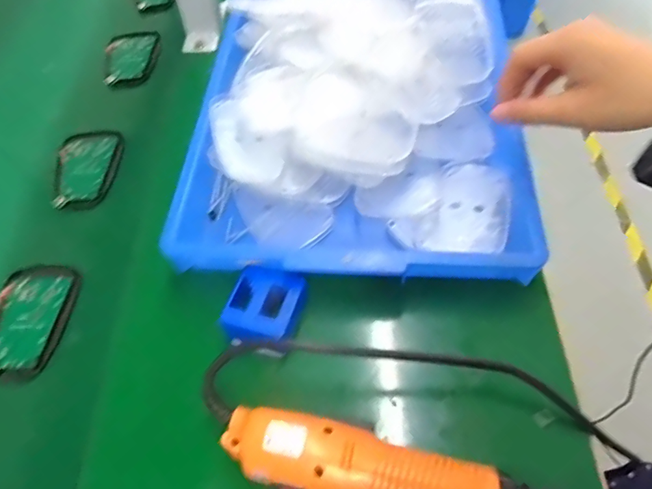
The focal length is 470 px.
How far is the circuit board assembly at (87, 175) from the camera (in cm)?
47.7
